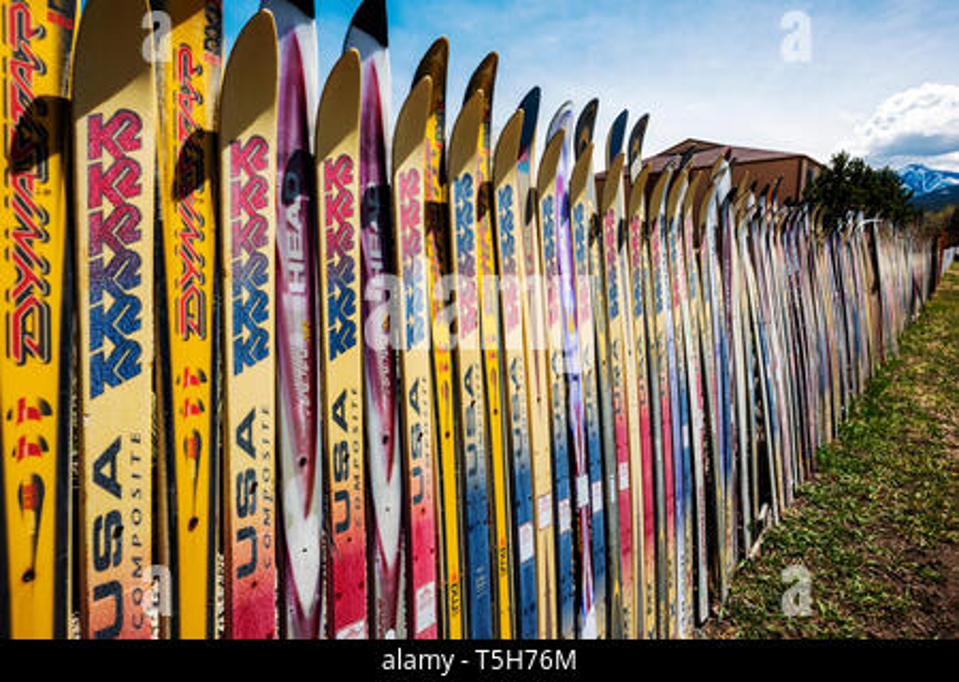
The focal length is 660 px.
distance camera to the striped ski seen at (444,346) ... 154 cm
